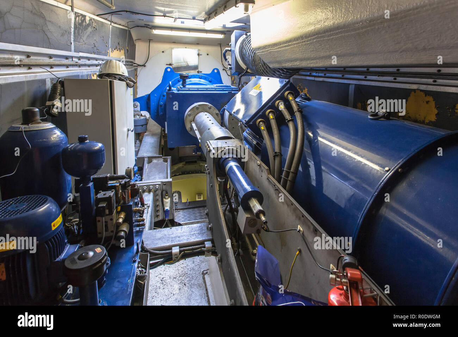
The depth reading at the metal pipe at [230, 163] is 2.13 meters.
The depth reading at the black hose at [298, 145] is 1.98 meters.
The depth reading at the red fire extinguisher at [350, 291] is 1.18 meters.
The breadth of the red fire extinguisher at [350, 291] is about 0.16 meters.
